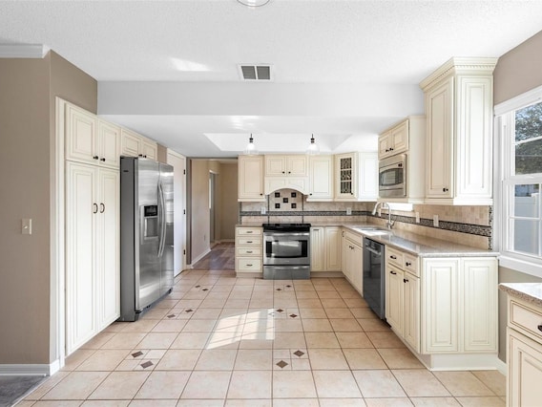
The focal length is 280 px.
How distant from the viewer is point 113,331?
289 centimetres

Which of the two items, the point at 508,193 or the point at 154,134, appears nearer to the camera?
the point at 508,193

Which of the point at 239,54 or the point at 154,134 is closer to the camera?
the point at 239,54

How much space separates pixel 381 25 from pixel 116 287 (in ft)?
10.9

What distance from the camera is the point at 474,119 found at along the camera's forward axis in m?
2.18

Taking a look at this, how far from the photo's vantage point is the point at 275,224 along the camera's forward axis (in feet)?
16.0

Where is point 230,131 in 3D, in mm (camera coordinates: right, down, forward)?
(-460, -828, 3245)

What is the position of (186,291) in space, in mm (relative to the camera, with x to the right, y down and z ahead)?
(-1201, 1264, 4062)

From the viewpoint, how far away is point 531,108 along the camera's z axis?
1966mm

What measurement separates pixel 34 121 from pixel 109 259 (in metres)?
1.39

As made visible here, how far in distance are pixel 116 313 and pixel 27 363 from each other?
882 millimetres

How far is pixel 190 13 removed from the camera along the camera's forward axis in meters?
1.67

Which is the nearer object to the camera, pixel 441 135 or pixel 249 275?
pixel 441 135

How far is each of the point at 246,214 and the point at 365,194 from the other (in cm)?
220

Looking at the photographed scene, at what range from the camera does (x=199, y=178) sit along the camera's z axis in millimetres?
6076

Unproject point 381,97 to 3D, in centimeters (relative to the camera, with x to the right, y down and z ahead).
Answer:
(104, -99, 260)

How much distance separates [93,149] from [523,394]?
3355mm

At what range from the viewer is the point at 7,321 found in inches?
85.6

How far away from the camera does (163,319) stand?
3134 mm

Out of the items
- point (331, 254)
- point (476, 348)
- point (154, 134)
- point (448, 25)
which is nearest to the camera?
point (448, 25)

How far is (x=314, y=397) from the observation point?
1.86 metres

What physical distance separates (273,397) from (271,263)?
2.84 meters

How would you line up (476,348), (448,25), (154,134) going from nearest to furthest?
(448,25) → (476,348) → (154,134)
